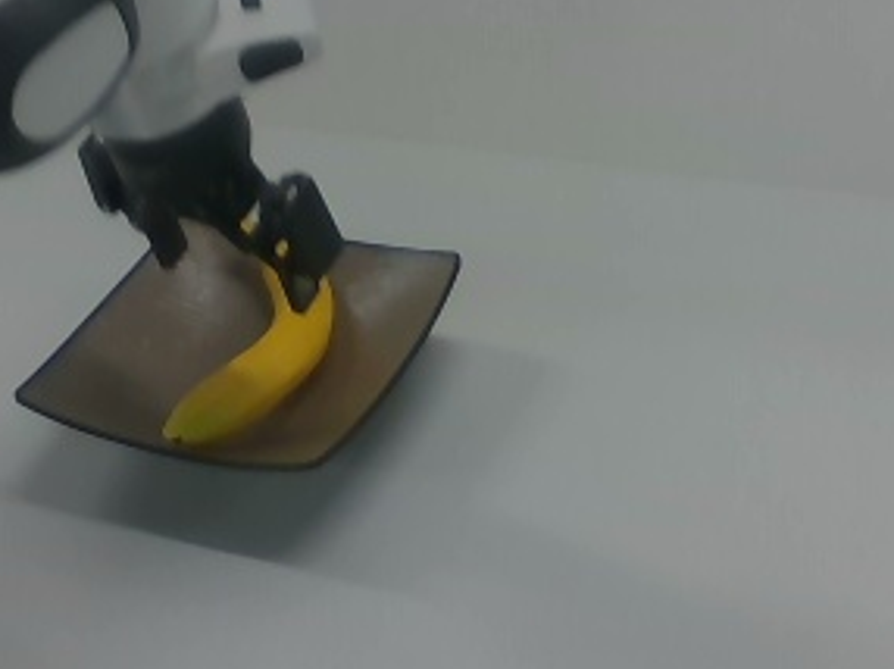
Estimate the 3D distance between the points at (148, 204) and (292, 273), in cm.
8.7
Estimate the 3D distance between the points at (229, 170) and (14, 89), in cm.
19.2
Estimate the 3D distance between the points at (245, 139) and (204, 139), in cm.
3.5
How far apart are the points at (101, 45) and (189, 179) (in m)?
0.146
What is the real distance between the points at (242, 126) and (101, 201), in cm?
13.1
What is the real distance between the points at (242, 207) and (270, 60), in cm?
9.8
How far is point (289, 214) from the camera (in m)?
0.967
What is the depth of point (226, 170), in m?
0.965
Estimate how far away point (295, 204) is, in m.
0.971
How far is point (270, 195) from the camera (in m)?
0.975
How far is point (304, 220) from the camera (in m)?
0.980
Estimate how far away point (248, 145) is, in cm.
97.7
